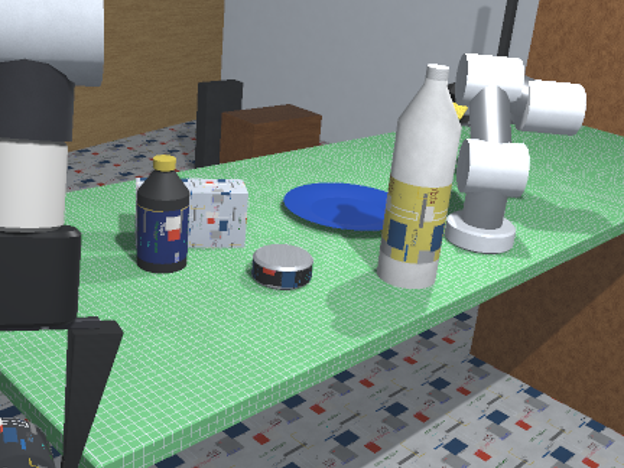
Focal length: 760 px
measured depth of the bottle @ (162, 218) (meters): 1.0
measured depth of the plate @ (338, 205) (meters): 1.4
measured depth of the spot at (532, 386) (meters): 2.5
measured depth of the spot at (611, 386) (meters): 2.3
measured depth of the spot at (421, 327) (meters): 1.0
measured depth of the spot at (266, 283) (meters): 1.0
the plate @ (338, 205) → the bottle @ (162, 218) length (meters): 0.4
